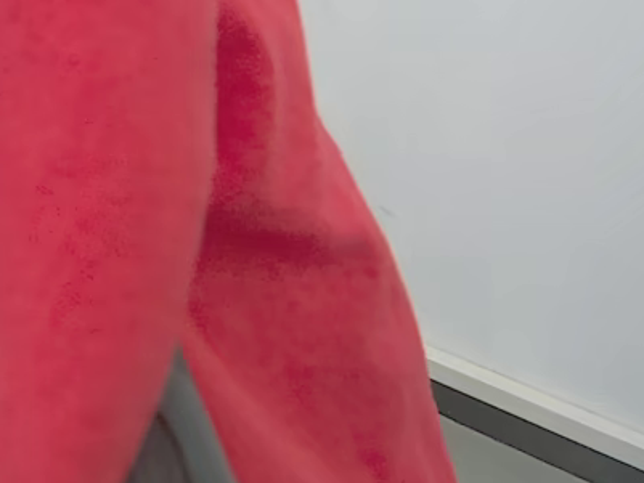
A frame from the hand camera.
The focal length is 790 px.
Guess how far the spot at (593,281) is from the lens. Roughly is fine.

550 mm

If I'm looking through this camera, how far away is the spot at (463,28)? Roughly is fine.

494 mm

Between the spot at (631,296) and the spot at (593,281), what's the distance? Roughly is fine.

22 mm

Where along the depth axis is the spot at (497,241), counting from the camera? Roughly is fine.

558 mm

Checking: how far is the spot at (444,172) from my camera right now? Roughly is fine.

545 mm

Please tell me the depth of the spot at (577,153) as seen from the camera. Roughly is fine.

510 mm

